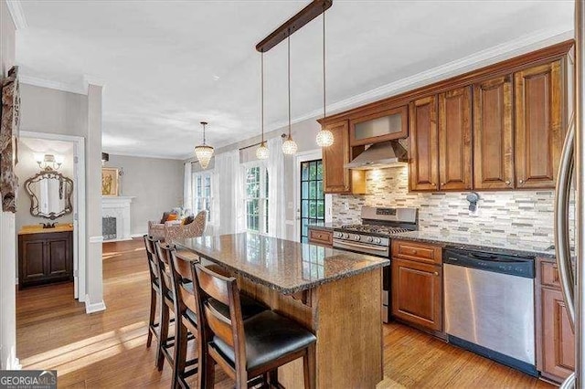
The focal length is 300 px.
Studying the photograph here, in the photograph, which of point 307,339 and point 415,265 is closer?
point 307,339

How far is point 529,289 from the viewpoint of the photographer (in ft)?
7.11

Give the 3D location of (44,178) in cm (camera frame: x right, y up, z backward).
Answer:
(-429, 28, -514)

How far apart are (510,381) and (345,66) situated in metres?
3.07

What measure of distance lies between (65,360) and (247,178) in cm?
454

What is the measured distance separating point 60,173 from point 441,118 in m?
6.09

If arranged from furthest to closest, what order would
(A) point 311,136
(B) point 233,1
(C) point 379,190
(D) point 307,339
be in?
(A) point 311,136 > (C) point 379,190 > (B) point 233,1 > (D) point 307,339

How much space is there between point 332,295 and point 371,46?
2.28 meters

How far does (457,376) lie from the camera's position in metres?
2.21

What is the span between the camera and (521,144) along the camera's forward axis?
2.47 meters

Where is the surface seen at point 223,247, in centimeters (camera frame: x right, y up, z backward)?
(-53, -41, -229)

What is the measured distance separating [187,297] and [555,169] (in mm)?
2797

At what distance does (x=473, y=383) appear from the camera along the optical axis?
2133 millimetres

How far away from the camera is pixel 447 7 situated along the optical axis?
219 centimetres

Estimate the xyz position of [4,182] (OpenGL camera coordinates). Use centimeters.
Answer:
(-174, 7, -179)

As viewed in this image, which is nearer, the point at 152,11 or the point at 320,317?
the point at 320,317

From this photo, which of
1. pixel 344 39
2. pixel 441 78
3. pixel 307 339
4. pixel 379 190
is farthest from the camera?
pixel 379 190

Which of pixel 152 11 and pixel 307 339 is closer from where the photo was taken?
pixel 307 339

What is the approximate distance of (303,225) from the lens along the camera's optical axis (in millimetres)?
4957

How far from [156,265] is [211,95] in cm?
261

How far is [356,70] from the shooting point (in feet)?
10.7

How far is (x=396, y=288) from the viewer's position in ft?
9.87

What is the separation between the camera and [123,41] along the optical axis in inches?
105
